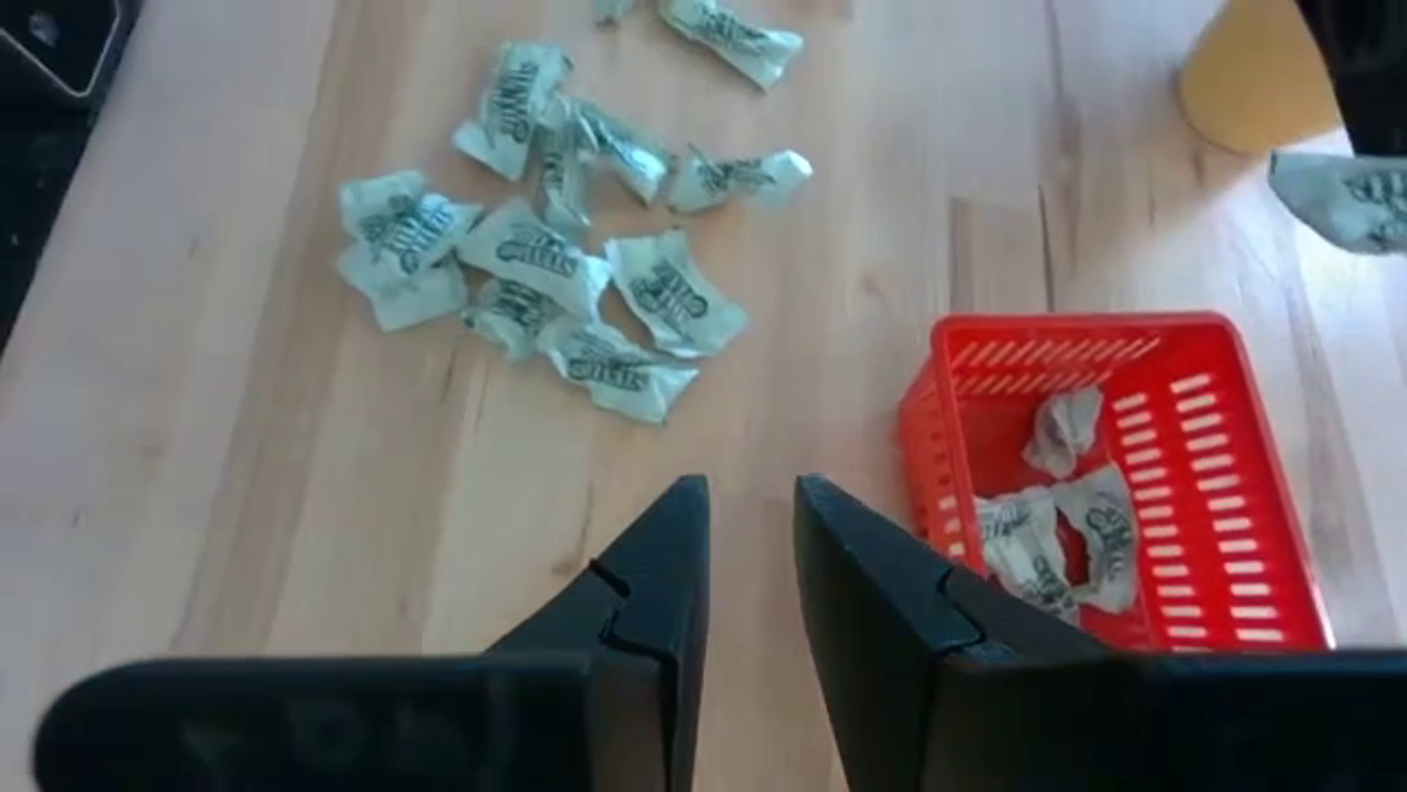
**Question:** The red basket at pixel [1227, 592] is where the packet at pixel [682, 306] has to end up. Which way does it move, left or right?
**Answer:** right

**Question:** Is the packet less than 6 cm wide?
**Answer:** yes

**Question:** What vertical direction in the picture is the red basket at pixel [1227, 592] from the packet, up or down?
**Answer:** down

